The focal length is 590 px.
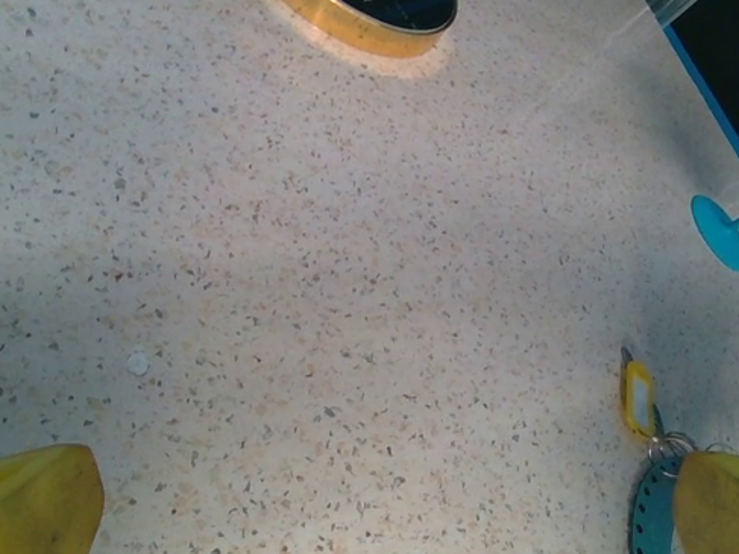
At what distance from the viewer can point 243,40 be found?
29.7 centimetres

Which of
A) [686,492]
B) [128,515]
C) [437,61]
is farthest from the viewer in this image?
[437,61]

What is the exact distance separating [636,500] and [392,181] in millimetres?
204

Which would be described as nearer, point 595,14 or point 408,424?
point 408,424

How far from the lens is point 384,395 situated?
245mm

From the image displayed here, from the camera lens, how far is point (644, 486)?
30.4cm

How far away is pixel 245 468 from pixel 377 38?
25.1 centimetres

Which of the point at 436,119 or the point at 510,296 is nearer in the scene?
the point at 510,296

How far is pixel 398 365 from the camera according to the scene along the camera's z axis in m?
0.256

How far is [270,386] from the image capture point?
0.723 ft

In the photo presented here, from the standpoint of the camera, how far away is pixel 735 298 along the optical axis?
46.6 centimetres

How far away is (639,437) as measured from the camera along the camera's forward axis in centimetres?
32.2

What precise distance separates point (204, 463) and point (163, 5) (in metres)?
0.212

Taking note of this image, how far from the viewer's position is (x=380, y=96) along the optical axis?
1.104 feet

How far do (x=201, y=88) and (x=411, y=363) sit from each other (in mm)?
156

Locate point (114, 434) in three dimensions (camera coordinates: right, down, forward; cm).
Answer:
(-7.9, 4.9, 18.5)

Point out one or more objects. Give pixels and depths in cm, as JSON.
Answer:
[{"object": "yellow-headed key", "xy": [638, 396], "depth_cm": 33.6}]

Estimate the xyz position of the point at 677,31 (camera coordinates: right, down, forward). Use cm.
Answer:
(40.4, -32.2, 75.5)
